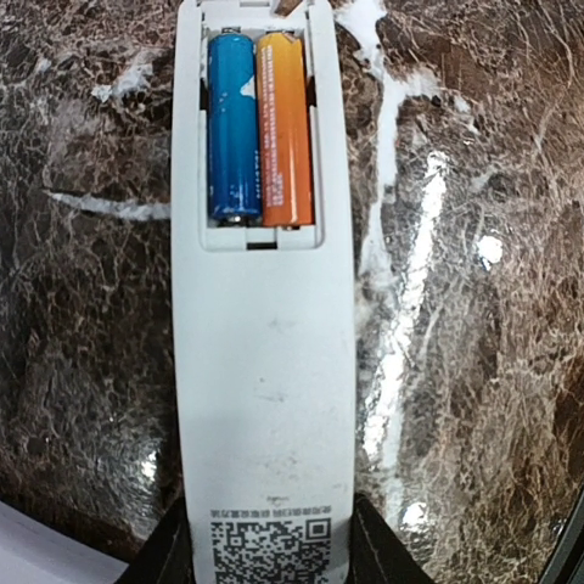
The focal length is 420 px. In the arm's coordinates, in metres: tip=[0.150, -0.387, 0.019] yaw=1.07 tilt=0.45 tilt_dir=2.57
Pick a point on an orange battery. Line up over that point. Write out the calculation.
Orange battery: at (287, 191)
Spot straight below the gripper: (272, 514)
Offset right in the image ~ 0.004 m
Offset up in the image ~ 0.073 m
Image right, in the arm's axes = (cos(yaw), sin(yaw)) = (cos(1.07), sin(1.07)) = (0.480, 0.877)
Image up, in the arm's axes = (-sin(yaw), cos(yaw)) = (-0.877, 0.480)
Move = offset right * image right + offset up * image up = 0.004 * (0.480, 0.877) + 0.073 * (-0.877, 0.480) = (-0.062, 0.039) m
New position = tip + move = (0.150, -0.387) + (-0.062, 0.039) = (0.088, -0.348) m
Distance to move = sqrt((-0.062)**2 + 0.039**2) = 0.073 m
Lined up before the move (within 0.02 m)? 0.073 >= 0.02, so no
